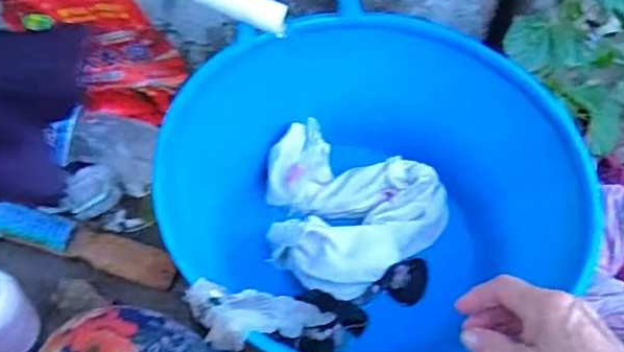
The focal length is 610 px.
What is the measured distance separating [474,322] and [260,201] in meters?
0.340

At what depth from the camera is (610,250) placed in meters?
0.645

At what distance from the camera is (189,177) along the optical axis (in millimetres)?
599

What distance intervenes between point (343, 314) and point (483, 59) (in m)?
0.311

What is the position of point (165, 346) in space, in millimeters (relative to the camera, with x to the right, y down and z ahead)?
(-63, 73, 262)

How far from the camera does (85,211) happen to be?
2.250ft

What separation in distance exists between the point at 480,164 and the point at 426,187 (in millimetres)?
69

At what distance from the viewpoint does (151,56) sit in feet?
2.562

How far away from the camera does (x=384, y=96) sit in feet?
2.327

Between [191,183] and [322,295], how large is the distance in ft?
0.593

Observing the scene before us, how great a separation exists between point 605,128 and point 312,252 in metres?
0.408

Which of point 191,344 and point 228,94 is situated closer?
point 191,344

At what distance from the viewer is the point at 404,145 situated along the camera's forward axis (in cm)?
73.0

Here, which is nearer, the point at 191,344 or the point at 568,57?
the point at 191,344

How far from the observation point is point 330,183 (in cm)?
71.2

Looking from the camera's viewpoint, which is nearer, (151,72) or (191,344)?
(191,344)

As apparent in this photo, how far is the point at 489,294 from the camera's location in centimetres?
40.8

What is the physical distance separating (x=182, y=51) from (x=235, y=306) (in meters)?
0.406

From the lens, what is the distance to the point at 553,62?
65.2 cm

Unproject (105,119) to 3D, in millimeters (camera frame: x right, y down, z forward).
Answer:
(-238, -65, 702)

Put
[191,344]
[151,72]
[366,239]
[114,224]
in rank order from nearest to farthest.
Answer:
[191,344] < [366,239] < [114,224] < [151,72]

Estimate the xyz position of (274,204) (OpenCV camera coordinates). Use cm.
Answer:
(-4.4, 3.3, 71.6)

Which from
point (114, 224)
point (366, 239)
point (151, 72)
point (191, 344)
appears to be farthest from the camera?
point (151, 72)
